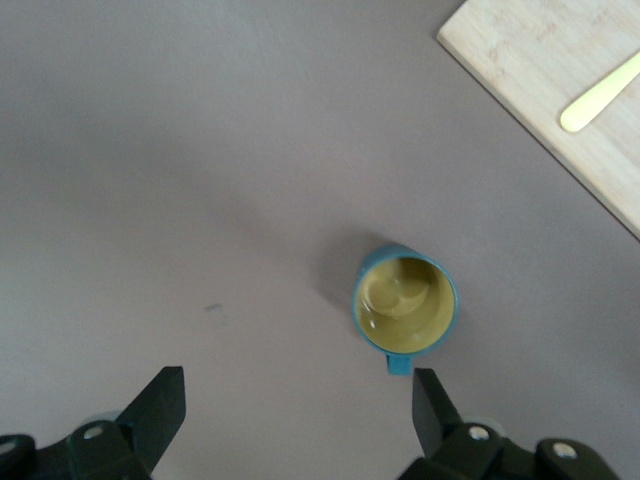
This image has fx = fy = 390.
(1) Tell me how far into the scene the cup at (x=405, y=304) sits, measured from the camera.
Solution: 394 millimetres
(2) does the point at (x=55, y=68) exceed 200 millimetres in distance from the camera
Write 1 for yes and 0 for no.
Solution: 1
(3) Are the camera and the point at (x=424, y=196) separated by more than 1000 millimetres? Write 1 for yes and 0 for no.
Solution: 0
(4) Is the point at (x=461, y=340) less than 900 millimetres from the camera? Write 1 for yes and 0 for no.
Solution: 1
